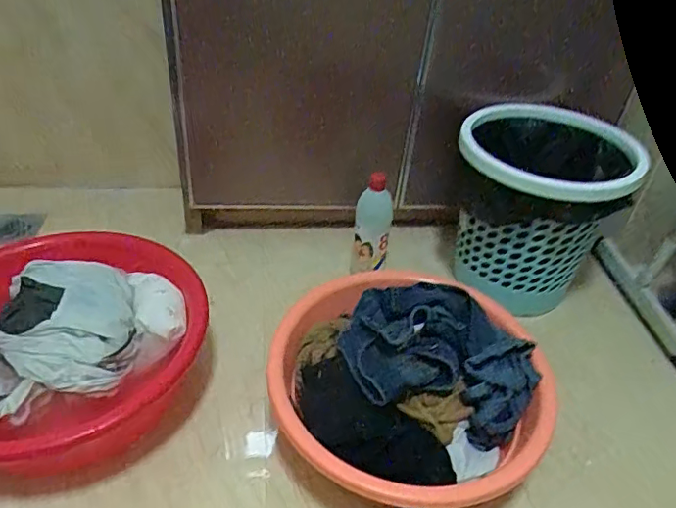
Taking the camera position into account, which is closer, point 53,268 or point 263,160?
point 53,268

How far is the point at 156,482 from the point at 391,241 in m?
0.633

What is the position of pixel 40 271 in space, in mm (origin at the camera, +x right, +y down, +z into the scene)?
(-411, 24, 759)

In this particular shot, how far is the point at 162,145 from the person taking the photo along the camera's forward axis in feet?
3.275

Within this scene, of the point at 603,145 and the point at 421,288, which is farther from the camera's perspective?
the point at 603,145

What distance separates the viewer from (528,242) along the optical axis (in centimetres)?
80.4

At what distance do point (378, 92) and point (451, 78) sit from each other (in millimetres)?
126

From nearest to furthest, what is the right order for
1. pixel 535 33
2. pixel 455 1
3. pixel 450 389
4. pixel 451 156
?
pixel 450 389 → pixel 455 1 → pixel 535 33 → pixel 451 156

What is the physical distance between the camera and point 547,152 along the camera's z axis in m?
0.890

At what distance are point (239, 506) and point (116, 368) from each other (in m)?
0.222

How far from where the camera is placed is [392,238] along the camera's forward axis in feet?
3.634

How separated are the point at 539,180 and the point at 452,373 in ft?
0.938

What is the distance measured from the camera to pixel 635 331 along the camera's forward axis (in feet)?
2.816

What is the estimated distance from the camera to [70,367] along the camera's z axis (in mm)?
651

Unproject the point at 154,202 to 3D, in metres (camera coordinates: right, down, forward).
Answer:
(-0.373, -0.104, 1.114)

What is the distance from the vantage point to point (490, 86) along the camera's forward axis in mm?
903

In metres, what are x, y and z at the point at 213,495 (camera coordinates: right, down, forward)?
(-0.151, 0.292, 0.663)

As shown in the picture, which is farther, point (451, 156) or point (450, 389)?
point (451, 156)

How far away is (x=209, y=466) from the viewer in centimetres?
68.7

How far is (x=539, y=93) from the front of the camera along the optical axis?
3.029 ft

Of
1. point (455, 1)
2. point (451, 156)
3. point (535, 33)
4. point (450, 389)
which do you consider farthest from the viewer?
point (451, 156)

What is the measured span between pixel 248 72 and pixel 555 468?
0.616 metres

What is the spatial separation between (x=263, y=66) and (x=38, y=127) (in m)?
0.513
